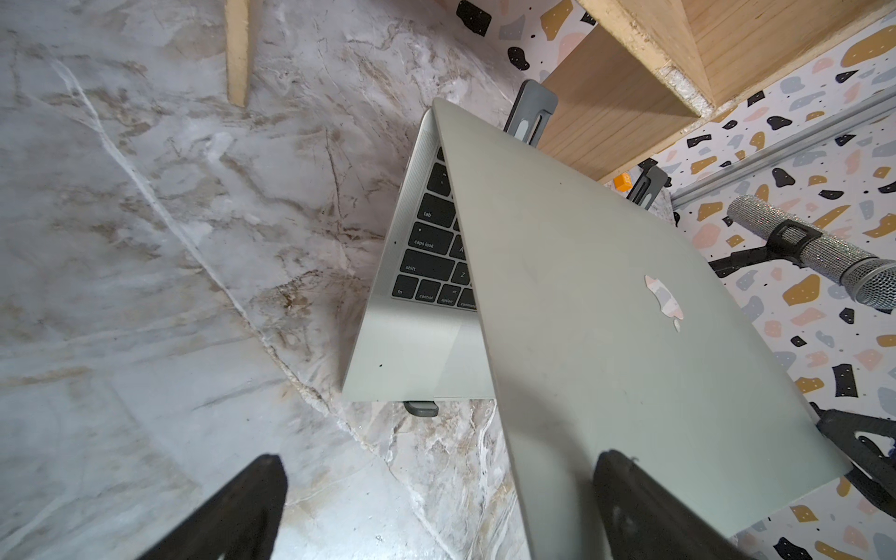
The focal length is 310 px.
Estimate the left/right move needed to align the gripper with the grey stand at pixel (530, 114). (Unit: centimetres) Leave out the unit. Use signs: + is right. 5.9
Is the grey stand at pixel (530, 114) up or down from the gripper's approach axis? up
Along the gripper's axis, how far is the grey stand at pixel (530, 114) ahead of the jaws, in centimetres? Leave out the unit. 17.6
